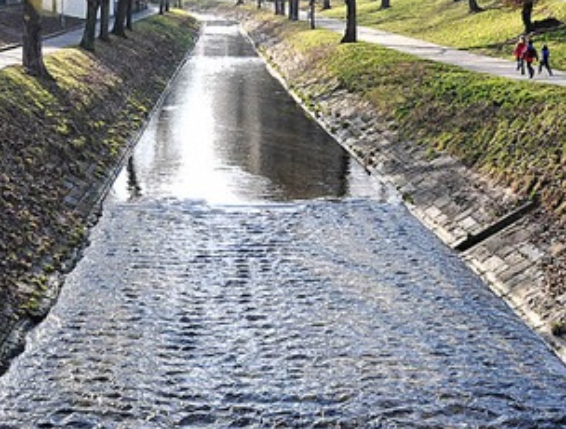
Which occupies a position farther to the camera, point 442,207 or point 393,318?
point 442,207

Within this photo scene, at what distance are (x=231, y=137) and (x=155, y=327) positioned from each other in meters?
17.6

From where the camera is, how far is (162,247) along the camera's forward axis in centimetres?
1888

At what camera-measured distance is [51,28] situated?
194 ft

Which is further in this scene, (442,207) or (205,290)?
(442,207)

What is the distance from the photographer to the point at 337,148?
29.9 metres

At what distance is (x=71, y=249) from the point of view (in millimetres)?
18656

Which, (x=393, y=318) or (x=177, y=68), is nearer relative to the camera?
(x=393, y=318)

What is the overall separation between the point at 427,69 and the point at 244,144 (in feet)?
25.2

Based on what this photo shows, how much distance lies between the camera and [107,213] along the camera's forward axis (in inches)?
861

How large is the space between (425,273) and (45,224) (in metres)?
6.85

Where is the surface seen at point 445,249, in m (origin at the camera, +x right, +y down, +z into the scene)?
(2.97, 0.63, 19.13)

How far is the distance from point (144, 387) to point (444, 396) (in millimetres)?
3473

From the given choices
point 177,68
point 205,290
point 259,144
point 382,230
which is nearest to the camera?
point 205,290

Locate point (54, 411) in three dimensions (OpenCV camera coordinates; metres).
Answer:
(-2.49, 2.15, 11.54)

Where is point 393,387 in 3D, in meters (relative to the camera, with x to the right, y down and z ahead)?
(1.30, 2.01, 12.29)

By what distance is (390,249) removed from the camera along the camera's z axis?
18.8m

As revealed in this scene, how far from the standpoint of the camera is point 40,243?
17.8 m

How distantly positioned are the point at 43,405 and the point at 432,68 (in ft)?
83.0

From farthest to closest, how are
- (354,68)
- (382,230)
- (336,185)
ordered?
(354,68)
(336,185)
(382,230)

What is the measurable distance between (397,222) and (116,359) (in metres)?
9.05

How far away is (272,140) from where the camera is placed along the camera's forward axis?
3083cm

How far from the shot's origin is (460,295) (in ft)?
53.1
